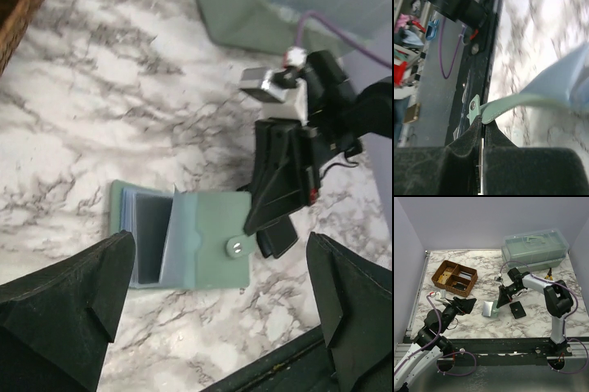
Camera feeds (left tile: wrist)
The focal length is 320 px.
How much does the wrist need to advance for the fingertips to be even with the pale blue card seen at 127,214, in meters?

around 0.110 meters

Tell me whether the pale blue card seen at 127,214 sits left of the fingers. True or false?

true

